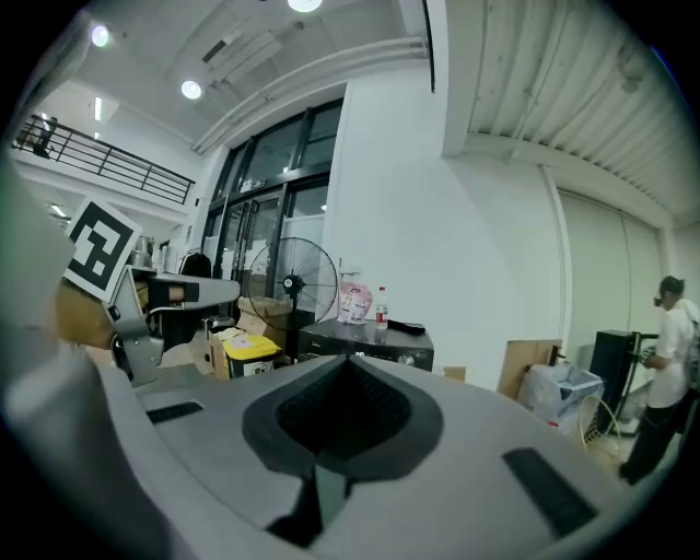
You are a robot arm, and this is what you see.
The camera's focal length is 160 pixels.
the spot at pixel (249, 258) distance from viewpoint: 7.9 feet.
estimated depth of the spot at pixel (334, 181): 5.3 feet.
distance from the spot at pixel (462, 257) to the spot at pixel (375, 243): 2.4 feet.
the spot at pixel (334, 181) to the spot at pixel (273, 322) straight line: 5.3 feet.
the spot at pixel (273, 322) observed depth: 5.1 feet.
